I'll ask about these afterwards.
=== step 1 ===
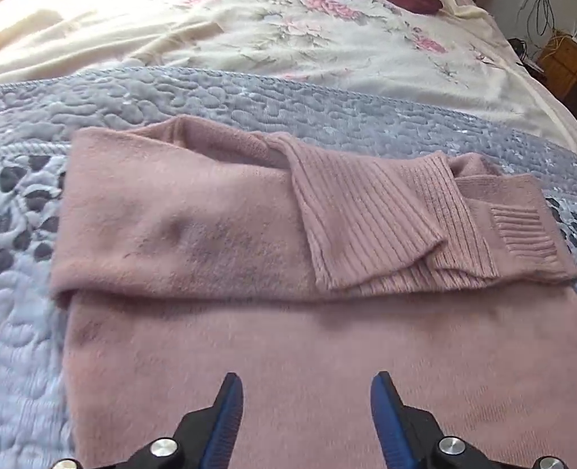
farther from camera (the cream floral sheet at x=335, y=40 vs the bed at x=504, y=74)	the bed
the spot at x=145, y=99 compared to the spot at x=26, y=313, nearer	the spot at x=26, y=313
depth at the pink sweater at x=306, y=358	19.3 cm
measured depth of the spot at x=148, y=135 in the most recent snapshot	28.3 cm
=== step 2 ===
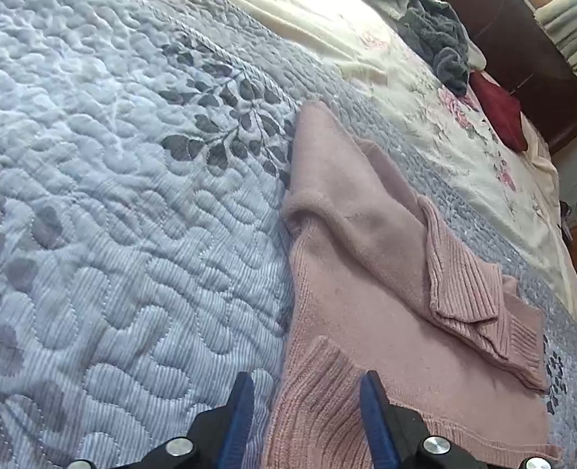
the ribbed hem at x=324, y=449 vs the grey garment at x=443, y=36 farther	the grey garment
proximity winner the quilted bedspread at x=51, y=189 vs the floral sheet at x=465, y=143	the quilted bedspread
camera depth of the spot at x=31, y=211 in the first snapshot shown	21.3 cm
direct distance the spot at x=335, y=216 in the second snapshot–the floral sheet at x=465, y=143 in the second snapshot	68.5 cm
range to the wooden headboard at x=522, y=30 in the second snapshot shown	123.3 cm
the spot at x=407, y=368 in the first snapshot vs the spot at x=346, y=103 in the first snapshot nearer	the spot at x=407, y=368 in the first snapshot
